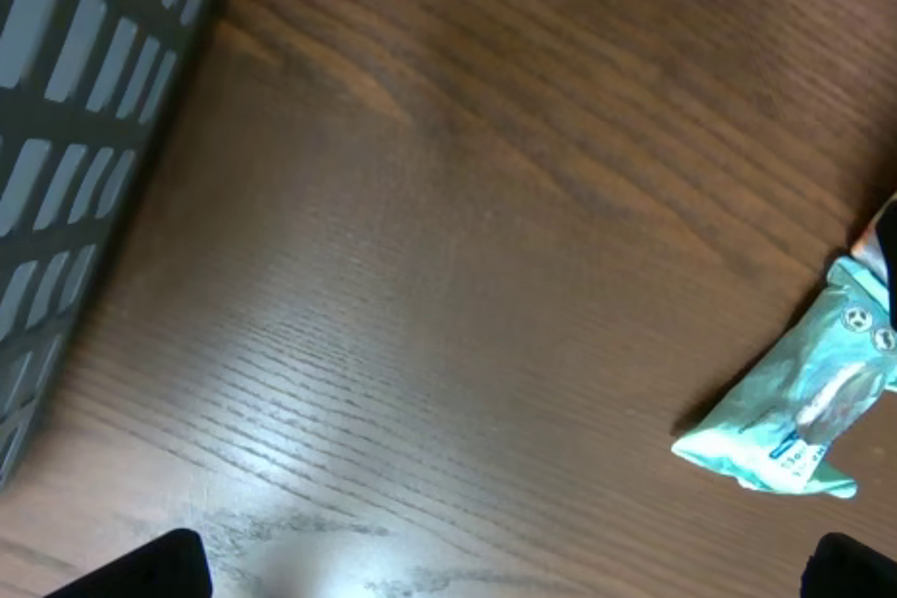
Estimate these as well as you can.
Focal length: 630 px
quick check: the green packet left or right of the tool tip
right
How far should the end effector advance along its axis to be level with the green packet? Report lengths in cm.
18.2
